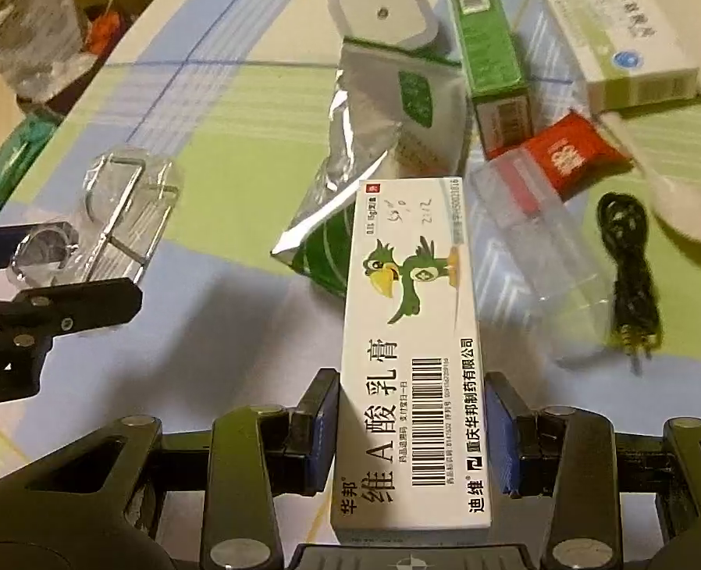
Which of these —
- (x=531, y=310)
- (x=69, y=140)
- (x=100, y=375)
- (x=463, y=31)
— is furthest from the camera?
(x=69, y=140)

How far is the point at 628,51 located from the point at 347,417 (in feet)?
0.925

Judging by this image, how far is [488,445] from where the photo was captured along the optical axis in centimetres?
12.7

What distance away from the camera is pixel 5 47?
3.365 feet

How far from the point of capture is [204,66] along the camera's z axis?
1.568 ft

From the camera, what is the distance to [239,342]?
12.59 inches

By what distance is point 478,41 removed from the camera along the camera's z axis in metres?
0.300

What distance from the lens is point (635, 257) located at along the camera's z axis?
255mm

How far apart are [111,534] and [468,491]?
0.084 meters

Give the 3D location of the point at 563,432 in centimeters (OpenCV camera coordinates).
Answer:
(3.6, 2.6, 9.4)

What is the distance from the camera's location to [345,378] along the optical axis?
0.470 feet

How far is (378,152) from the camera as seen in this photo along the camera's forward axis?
11.38 inches

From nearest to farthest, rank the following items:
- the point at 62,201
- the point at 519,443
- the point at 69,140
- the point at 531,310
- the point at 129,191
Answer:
the point at 519,443, the point at 129,191, the point at 531,310, the point at 62,201, the point at 69,140

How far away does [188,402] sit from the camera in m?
0.311

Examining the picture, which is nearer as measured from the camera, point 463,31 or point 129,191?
point 129,191

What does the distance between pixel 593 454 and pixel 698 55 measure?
346 mm

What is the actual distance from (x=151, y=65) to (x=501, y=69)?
1.207ft

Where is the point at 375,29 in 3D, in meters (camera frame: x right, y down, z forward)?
(0.014, -0.173, 0.371)

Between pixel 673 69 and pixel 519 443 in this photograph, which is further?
pixel 673 69

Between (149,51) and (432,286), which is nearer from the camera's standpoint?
(432,286)

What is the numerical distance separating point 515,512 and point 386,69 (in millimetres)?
253

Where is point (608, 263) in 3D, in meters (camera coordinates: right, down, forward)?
(0.127, -0.010, 0.271)

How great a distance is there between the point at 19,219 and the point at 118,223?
311 mm
